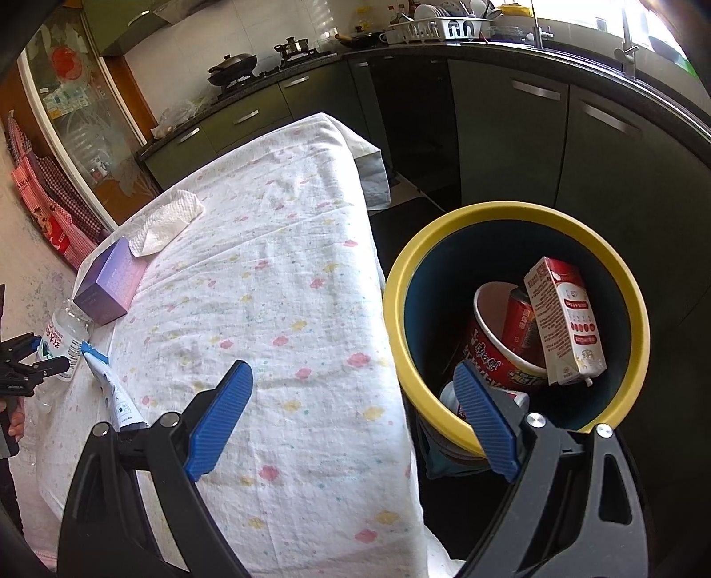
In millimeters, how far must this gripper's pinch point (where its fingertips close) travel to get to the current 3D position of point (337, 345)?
17

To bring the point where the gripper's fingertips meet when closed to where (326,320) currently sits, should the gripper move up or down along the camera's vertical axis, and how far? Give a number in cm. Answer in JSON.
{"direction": "up", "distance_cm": 2.0}

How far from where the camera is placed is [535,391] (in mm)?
202

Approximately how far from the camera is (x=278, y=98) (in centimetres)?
114.8

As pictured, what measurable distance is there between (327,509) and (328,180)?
0.257 metres

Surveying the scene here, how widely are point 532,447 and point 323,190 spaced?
24.2cm

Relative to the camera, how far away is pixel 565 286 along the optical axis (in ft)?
0.629

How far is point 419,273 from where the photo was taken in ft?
0.765

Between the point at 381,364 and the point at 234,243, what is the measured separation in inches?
6.86

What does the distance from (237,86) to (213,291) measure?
1669mm

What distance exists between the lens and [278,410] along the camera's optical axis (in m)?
0.126

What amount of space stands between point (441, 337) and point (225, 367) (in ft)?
0.769

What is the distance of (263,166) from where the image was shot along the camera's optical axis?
326 millimetres

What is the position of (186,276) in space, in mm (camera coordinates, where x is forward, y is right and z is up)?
(222, -155, 14)

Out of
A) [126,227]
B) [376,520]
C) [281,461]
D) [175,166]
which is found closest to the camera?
[376,520]

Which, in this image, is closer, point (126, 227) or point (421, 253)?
point (421, 253)

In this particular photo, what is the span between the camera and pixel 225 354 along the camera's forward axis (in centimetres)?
15.7

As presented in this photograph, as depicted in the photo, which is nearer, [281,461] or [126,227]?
[281,461]

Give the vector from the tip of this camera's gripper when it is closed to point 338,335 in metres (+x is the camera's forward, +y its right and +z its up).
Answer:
(0.015, -0.008, 0.013)

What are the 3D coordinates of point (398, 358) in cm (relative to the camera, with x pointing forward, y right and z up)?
(17.2, 3.0, -4.3)

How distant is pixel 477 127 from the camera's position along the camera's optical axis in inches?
23.88

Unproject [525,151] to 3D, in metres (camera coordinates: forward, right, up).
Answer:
(0.491, 0.412, 0.332)

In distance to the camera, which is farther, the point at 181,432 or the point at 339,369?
the point at 339,369

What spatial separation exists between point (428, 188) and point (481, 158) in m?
0.479

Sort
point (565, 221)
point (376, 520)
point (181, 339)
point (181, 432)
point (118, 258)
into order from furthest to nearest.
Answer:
1. point (118, 258)
2. point (565, 221)
3. point (181, 339)
4. point (376, 520)
5. point (181, 432)

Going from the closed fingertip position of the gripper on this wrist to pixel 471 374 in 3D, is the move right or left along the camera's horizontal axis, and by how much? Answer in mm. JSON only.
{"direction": "right", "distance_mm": 45}

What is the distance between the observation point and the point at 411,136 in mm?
1013
